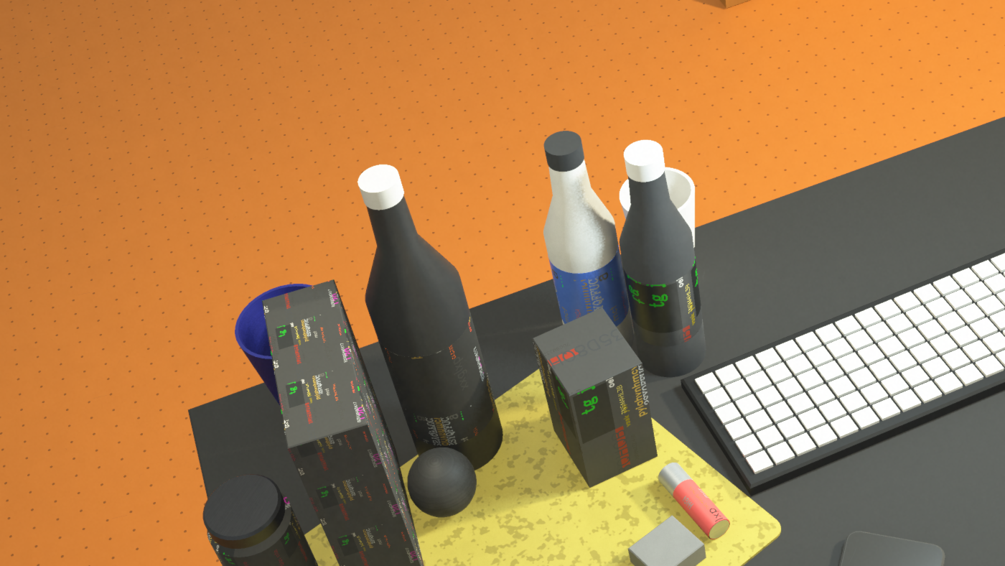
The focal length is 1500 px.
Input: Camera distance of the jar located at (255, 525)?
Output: 43.5 inches
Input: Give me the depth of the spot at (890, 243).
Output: 53.8 inches
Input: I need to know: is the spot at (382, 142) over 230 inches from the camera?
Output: No
